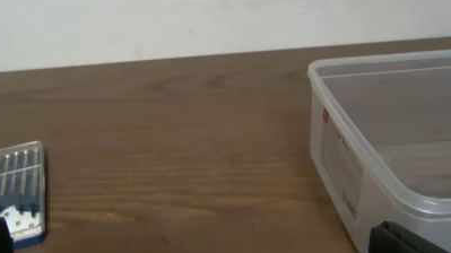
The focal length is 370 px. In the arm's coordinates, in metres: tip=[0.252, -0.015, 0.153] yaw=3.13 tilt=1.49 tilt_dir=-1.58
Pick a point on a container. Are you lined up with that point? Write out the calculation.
Container: at (431, 137)
Where the gripper would land if lowered straight down: below the picture
Offset right in the picture ≈ 0.241 m
Offset up in the picture ≈ 0.249 m
Picture right, in the arm's axes = (cos(yaw), sin(yaw)) = (cos(3.13), sin(3.13)) = (-1.000, 0.012)
Picture up, in the arm's axes = (-sin(yaw), cos(yaw)) = (-0.012, -1.000)
Move = offset right × picture right + offset up × picture up = 0.241 × (-1.000, 0.012) + 0.249 × (-0.012, -1.000) = (-0.244, -0.246) m
Target = tip + move = (0.252, -0.015) + (-0.244, -0.246) = (0.008, -0.261) m
Distance to move = √((-0.244)² + (-0.246)²) = 0.346 m
Lined up (within 0.02 m)? 0.346 ≥ 0.02, so no
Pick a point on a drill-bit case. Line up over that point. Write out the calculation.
Drill-bit case: at (6, 179)
Where the gripper would land if lowered straight down: below the picture
Offset right in the picture ≈ -0.194 m
Offset up in the picture ≈ 0.212 m
Picture right, in the arm's axes = (cos(yaw), sin(yaw)) = (cos(3.13), sin(3.13)) = (-1.000, 0.012)
Picture up, in the arm's axes = (-sin(yaw), cos(yaw)) = (-0.012, -1.000)
Move = offset right × picture right + offset up × picture up = -0.194 × (-1.000, 0.012) + 0.212 × (-0.012, -1.000) = (0.191, -0.214) m
Target = tip + move = (0.252, -0.015) + (0.191, -0.214) = (0.443, -0.229) m
Distance to move = √(0.191² + (-0.214)²) = 0.287 m
Lined up already (within 0.02 m)? 0.287 ≥ 0.02, so no
